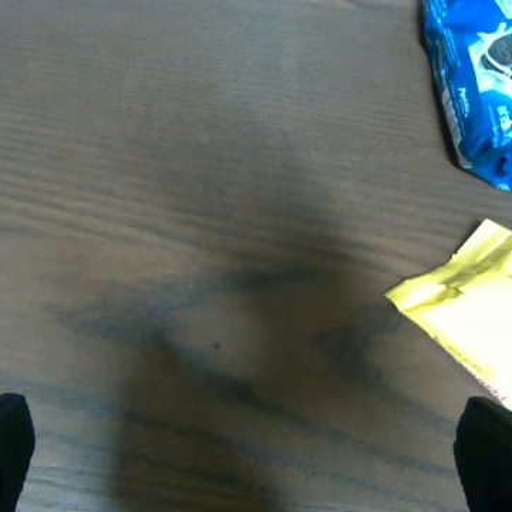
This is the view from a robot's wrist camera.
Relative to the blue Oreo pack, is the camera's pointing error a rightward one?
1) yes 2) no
2) no
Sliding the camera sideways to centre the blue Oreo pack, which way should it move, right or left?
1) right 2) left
1) right
